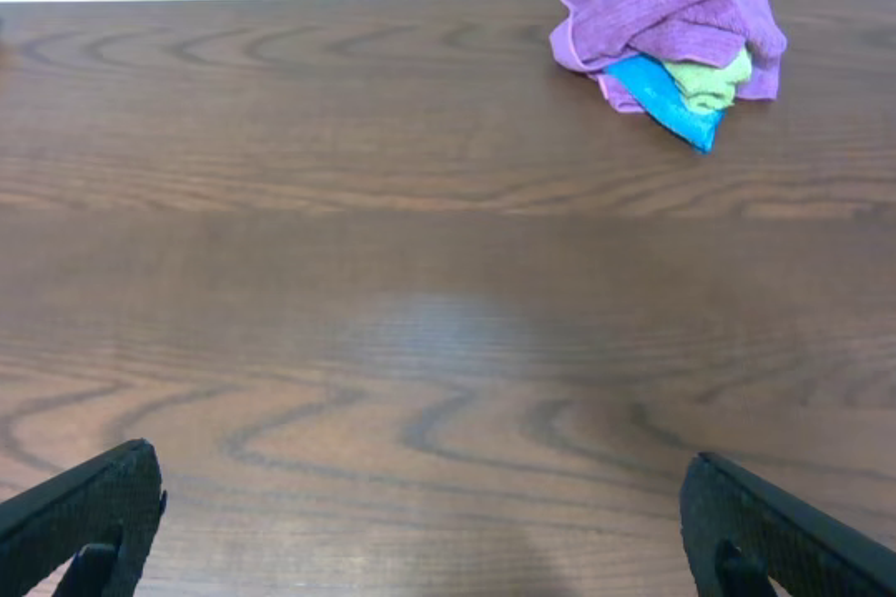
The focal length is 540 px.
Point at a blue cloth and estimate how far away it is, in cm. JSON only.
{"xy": [642, 74], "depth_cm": 54.3}
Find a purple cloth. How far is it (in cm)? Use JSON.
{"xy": [697, 30], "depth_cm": 50.1}
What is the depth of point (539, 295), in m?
0.463
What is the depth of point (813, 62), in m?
0.588
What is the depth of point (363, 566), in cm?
36.8
